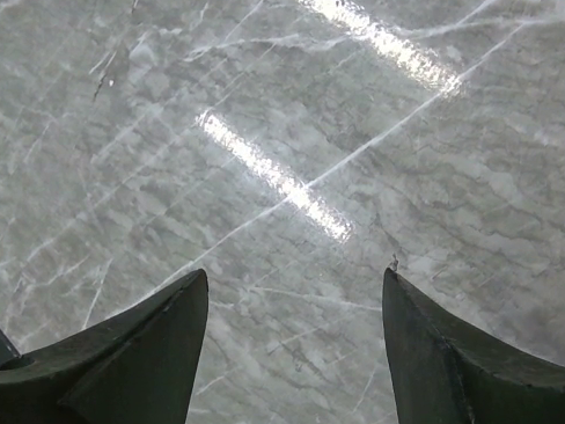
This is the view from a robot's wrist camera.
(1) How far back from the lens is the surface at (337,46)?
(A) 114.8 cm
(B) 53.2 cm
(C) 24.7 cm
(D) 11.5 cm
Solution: C
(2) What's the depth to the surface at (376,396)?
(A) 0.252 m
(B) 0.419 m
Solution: A
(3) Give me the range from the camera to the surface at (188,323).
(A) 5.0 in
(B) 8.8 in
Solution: A
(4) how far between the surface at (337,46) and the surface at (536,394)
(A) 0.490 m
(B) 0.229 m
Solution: B
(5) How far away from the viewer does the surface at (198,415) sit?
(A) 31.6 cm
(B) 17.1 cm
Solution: A
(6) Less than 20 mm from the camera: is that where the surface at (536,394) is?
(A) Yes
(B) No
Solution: B
